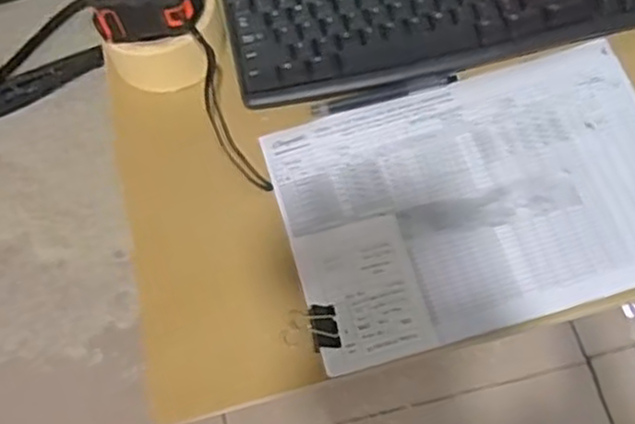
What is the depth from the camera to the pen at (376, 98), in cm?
56.0
